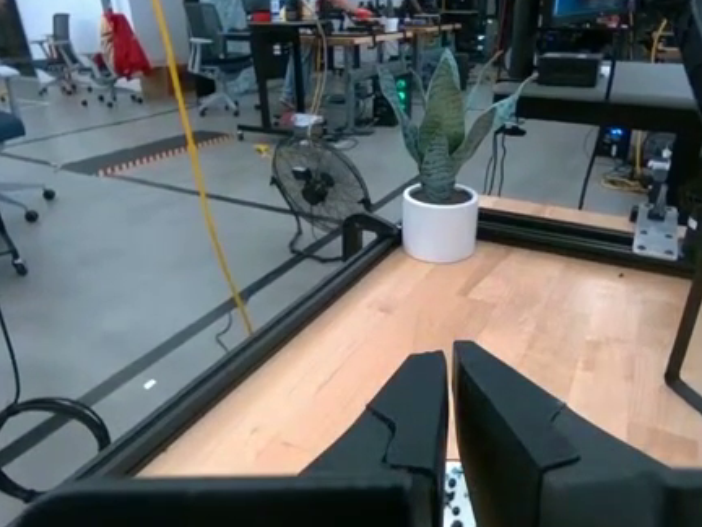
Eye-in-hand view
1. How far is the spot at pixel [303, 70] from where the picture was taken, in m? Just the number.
4.483
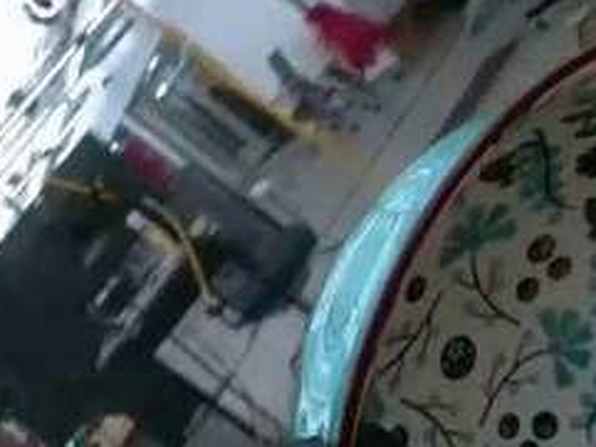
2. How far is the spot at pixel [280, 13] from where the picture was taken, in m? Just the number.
5.018
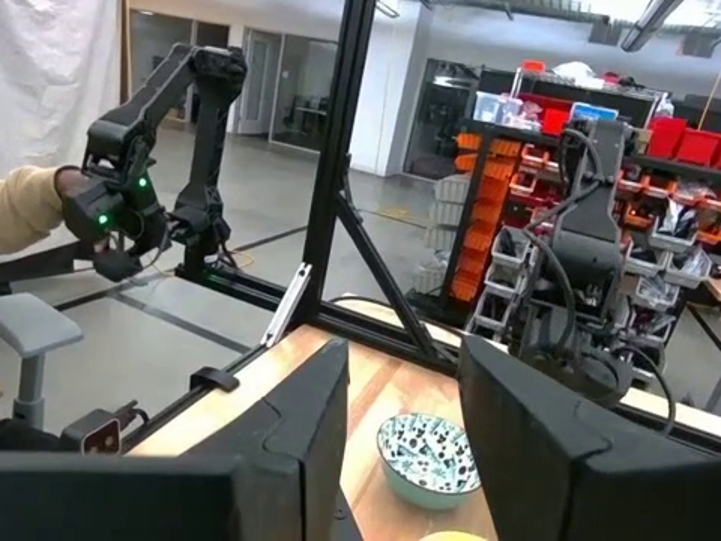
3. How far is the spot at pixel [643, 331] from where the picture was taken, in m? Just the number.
2.221
